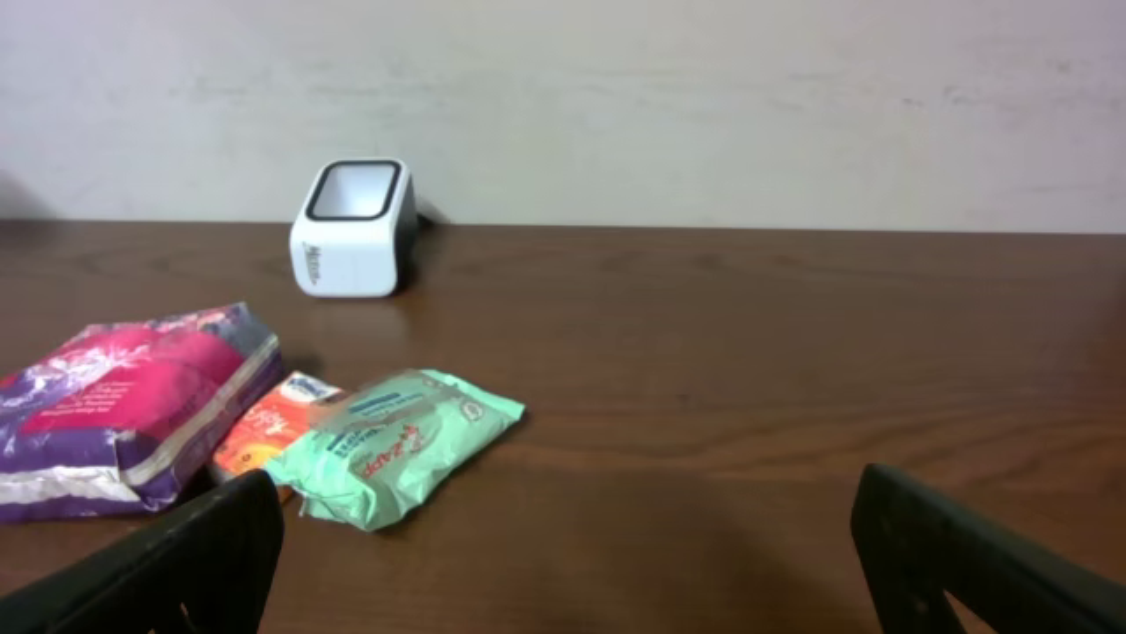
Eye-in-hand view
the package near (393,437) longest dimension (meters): 0.111
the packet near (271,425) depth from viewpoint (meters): 0.315
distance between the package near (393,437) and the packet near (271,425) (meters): 0.075
